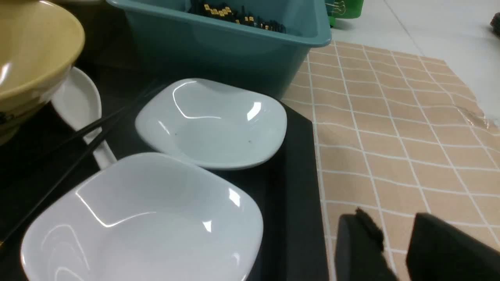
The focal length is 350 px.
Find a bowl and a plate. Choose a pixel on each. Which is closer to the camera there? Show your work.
Bowl: pixel (155, 221), depth ~ 26.2 cm
Plate: pixel (209, 122), depth ~ 37.3 cm
Compare the depths: 26.2 < 37.3
Closer to the camera: bowl
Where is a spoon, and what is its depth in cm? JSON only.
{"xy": [77, 104], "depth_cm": 35.0}
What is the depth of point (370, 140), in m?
0.419
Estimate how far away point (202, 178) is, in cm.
27.3
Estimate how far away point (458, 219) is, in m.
0.340
